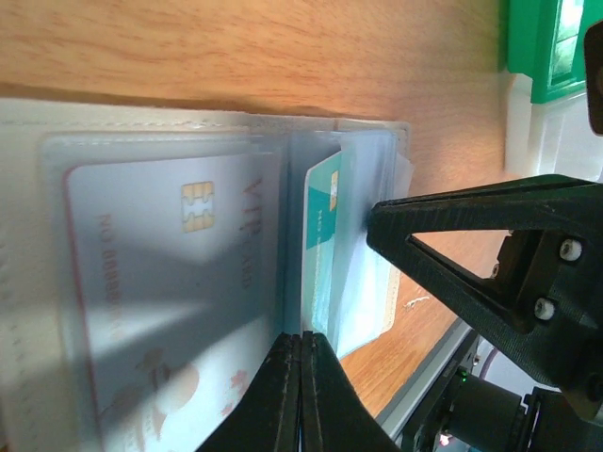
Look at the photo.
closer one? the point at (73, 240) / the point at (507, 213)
That would be the point at (73, 240).

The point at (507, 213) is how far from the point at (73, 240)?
Just about 12.0 cm.

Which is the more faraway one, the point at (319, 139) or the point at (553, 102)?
The point at (553, 102) is farther.

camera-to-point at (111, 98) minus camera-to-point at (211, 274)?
-2.0 cm, approximately.

